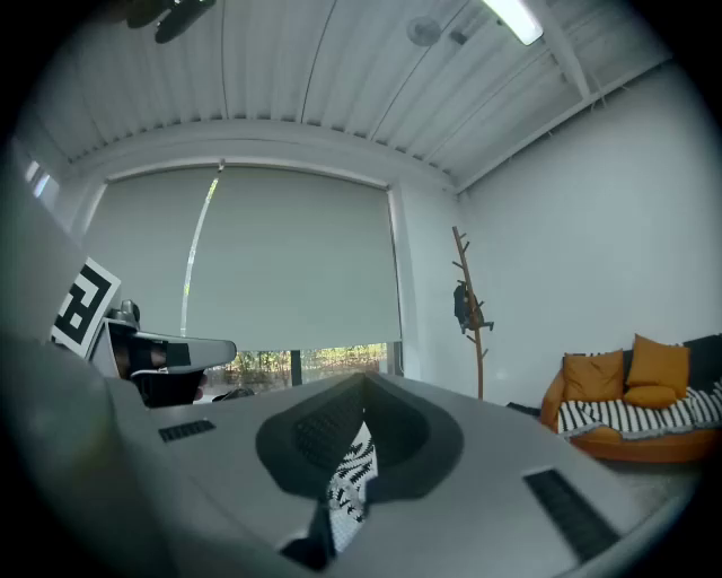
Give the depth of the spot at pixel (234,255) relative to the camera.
The z-distance from the camera to the spot at pixel (234,255) is 3.5 feet.
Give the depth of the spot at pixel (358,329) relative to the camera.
The z-distance from the camera to the spot at pixel (358,329) is 4.4 feet.
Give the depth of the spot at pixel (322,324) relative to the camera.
The z-distance from the camera to the spot at pixel (322,324) is 4.1 feet.
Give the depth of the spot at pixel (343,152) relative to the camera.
The z-distance from the camera to the spot at pixel (343,152) is 4.5 feet.
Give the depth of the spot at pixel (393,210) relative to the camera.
The z-distance from the camera to the spot at pixel (393,210) is 5.5 feet.
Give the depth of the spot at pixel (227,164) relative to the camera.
The z-distance from the camera to the spot at pixel (227,164) is 3.6 feet.
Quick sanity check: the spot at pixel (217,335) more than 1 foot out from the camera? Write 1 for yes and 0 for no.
1
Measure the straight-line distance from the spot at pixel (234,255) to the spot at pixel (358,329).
The actual distance between the spot at pixel (234,255) and the spot at pixel (358,329) is close to 3.6 feet.
